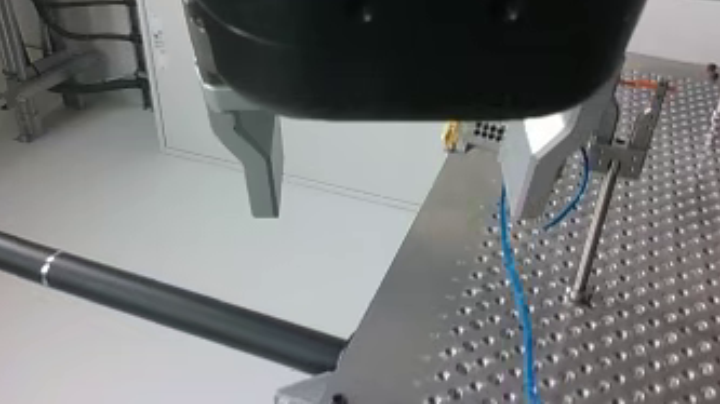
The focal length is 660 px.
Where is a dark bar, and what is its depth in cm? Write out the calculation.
Pixel: (269, 338)
Edges: (100, 304), (112, 269)
Size in the image = √((112 - 100)² + (304 - 269)²) = 37 px
Actual size ≈ 2.8 cm
Depth = focal length × actual size / size in the image = 660 × 2.8 / 37 = 49.9 cm
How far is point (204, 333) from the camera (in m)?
0.485
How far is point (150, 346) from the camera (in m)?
1.308
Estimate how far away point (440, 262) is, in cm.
49.5
